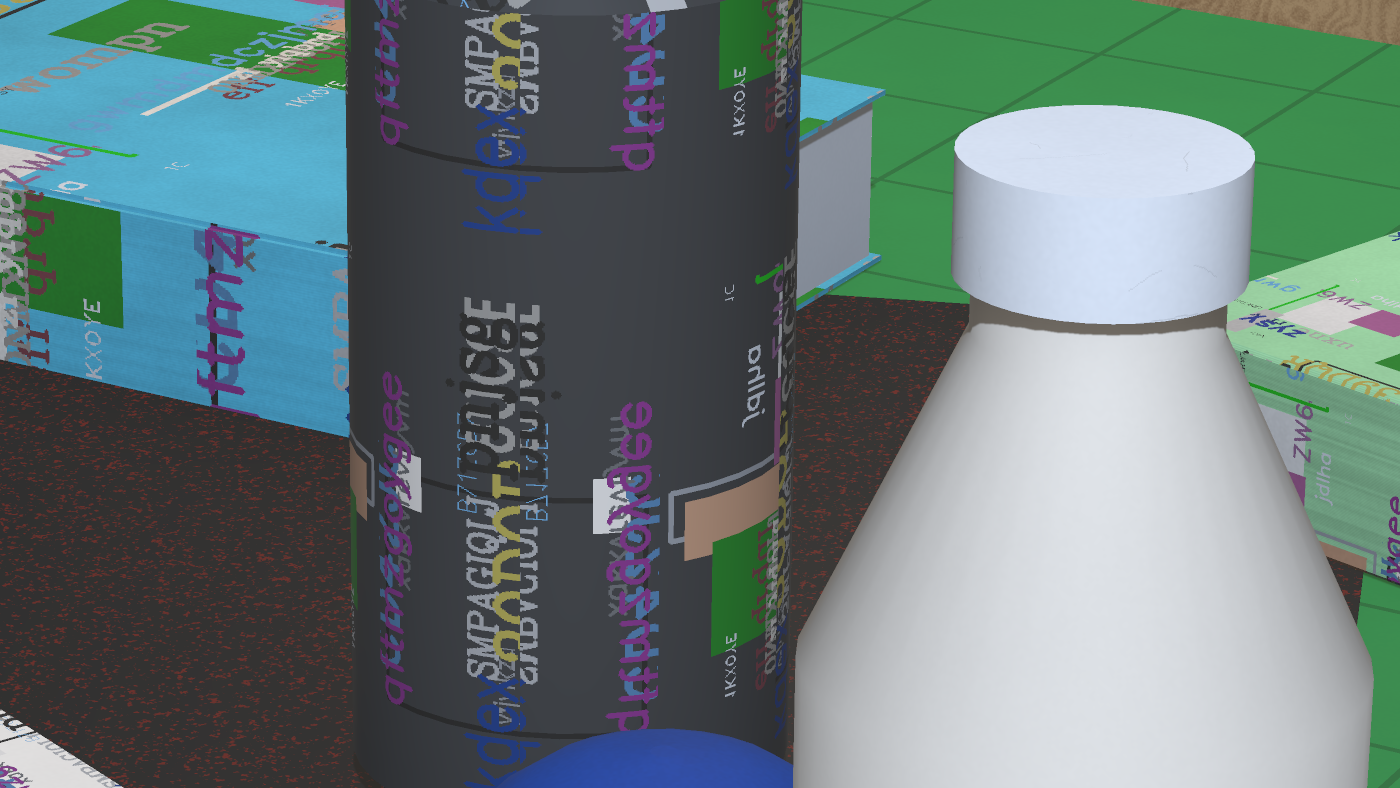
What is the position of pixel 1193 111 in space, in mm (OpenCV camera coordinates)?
(105, -60, 1146)

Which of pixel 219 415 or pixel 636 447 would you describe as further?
pixel 219 415

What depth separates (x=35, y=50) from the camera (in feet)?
3.465

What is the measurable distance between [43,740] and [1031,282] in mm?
256

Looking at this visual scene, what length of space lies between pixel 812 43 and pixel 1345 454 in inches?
12.32

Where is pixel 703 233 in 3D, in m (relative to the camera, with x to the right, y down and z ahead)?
(0.001, -0.023, 0.766)

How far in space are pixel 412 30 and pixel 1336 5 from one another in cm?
57.9

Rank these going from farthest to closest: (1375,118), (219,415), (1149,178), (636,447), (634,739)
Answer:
(1375,118)
(219,415)
(636,447)
(634,739)
(1149,178)

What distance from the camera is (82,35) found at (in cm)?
106.6

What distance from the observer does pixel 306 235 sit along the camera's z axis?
0.954 metres

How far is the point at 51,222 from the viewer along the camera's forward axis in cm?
97.7

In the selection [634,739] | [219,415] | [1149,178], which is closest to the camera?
[1149,178]

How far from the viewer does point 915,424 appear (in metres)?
0.547

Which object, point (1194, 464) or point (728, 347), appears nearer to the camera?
point (1194, 464)

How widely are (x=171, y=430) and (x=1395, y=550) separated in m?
0.221

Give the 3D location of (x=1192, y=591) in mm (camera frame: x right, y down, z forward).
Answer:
(49, 20, 530)

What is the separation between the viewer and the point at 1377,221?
1.079m

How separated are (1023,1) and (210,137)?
275 millimetres

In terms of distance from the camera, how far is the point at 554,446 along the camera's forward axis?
77.1cm

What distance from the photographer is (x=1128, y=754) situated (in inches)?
20.75

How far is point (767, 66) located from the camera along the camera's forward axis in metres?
0.767

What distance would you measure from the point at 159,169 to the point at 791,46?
242 millimetres

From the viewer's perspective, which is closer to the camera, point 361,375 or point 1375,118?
point 361,375
